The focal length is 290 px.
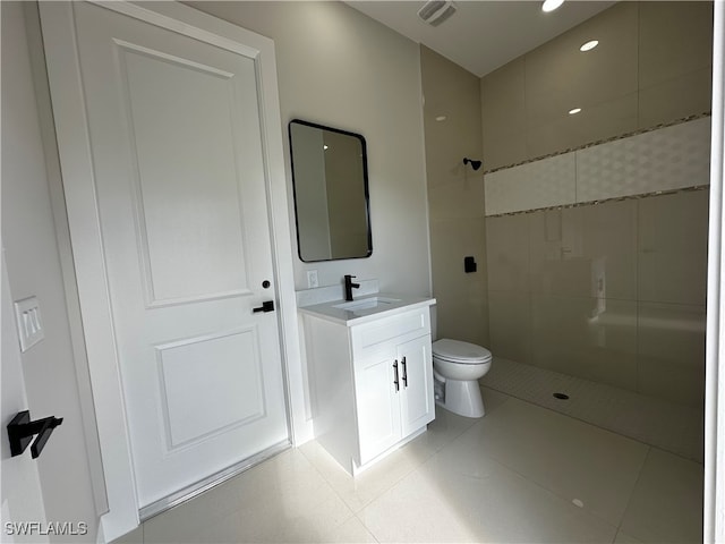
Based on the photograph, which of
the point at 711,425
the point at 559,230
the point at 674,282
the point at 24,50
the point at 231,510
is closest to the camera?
the point at 711,425

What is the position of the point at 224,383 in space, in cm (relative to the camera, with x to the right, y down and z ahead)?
(-72, 59, 153)

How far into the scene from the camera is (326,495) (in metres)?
1.38

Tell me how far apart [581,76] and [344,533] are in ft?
10.3

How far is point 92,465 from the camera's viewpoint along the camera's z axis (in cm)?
119

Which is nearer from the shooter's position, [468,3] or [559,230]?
[468,3]

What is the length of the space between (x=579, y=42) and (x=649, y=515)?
2.85 meters

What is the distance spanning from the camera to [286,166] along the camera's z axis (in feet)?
5.50

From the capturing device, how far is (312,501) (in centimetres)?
136

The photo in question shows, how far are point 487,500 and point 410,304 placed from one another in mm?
956

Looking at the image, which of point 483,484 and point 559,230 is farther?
point 559,230

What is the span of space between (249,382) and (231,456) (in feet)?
1.28

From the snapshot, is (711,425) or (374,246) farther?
(374,246)

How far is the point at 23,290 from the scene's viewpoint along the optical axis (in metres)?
0.79

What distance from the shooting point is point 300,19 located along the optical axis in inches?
66.2

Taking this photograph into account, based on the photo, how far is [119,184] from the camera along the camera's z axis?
125 centimetres

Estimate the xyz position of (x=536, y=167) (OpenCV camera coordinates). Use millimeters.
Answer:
(1444, -870, 2412)

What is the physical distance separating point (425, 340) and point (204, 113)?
1688 millimetres

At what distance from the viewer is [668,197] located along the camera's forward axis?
182 centimetres

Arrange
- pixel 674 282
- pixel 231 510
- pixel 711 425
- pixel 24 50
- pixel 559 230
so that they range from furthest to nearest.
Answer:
1. pixel 559 230
2. pixel 674 282
3. pixel 231 510
4. pixel 24 50
5. pixel 711 425

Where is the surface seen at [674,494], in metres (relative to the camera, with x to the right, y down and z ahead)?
(1.38, 0.98, 1.28)

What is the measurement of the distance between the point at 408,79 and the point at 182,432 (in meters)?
2.66

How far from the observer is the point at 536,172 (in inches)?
95.1
